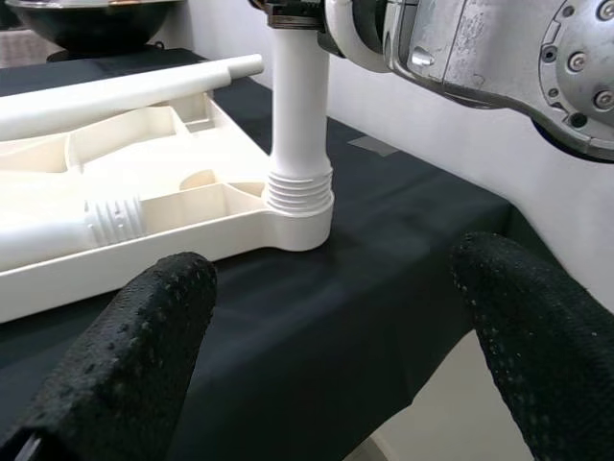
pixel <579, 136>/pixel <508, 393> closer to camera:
pixel <508, 393>
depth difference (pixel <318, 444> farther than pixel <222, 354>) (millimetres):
40
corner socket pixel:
<298, 216>
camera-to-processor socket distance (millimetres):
not visible
